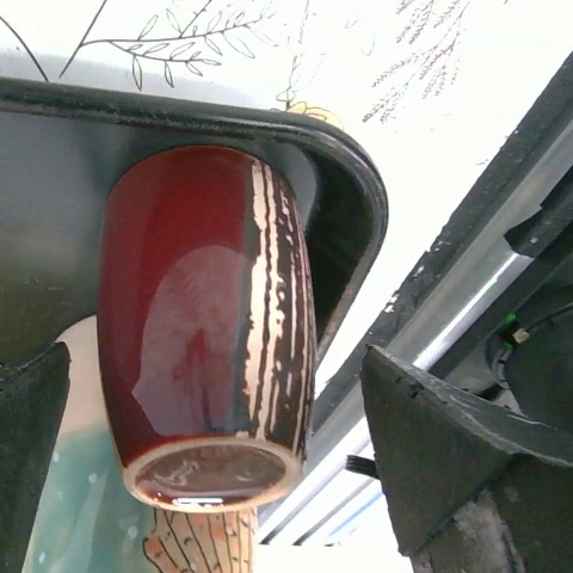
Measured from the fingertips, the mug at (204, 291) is 3 centimetres away.
